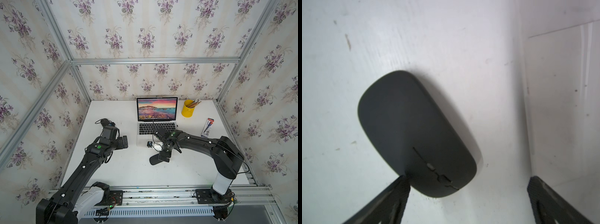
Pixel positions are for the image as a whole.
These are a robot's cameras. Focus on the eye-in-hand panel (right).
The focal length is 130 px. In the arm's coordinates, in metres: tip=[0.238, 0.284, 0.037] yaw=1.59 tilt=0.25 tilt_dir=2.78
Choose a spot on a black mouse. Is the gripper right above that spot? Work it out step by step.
Black mouse: at (412, 131)
Where the gripper would land: (466, 174)
Offset right in the image ≈ -0.038 m
Offset up in the image ≈ 0.037 m
Image right, in the arm's axes = (cos(yaw), sin(yaw)) = (cos(1.59), sin(1.59)) = (-0.019, 1.000)
Image up, in the arm's axes = (-sin(yaw), cos(yaw)) = (-1.000, -0.019)
Move = offset right × image right + offset up × image up = -0.038 × (-0.019, 1.000) + 0.037 × (-1.000, -0.019) = (-0.036, -0.039) m
Target = tip + move = (0.238, 0.284) + (-0.036, -0.039) = (0.202, 0.245) m
Distance to move = √((-0.036)² + (-0.039)²) = 0.053 m
Lined up (within 0.02 m)? 0.053 ≥ 0.02, so no
